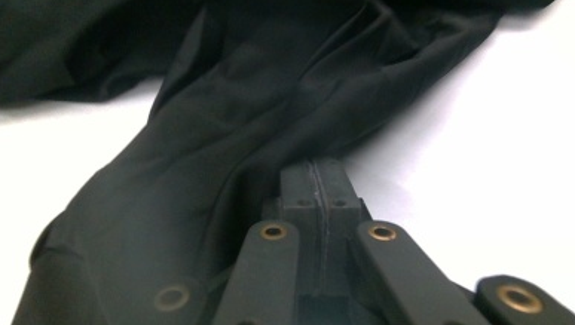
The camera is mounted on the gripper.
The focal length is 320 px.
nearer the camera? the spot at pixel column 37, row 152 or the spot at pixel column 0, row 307 the spot at pixel column 0, row 307
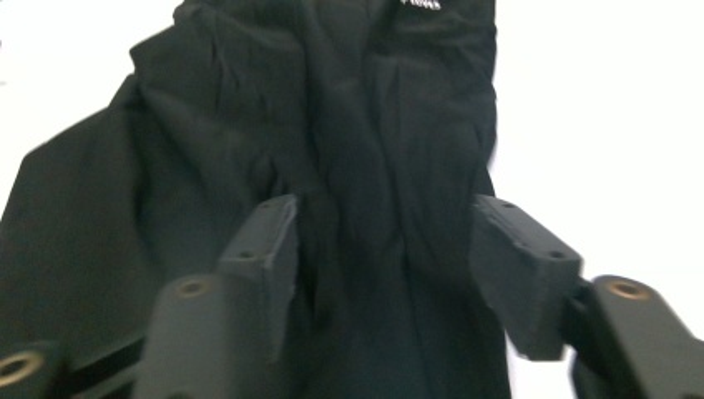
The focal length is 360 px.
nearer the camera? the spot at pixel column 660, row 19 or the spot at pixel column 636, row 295 the spot at pixel column 636, row 295
